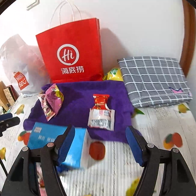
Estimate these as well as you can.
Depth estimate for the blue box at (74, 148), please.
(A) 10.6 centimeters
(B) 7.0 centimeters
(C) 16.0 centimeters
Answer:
C
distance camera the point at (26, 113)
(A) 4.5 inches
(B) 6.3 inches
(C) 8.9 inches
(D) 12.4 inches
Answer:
D
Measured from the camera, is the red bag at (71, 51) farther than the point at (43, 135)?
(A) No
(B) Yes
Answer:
B
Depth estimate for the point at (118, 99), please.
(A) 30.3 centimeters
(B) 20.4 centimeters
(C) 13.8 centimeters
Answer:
A
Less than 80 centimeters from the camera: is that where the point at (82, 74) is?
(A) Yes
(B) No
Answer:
A
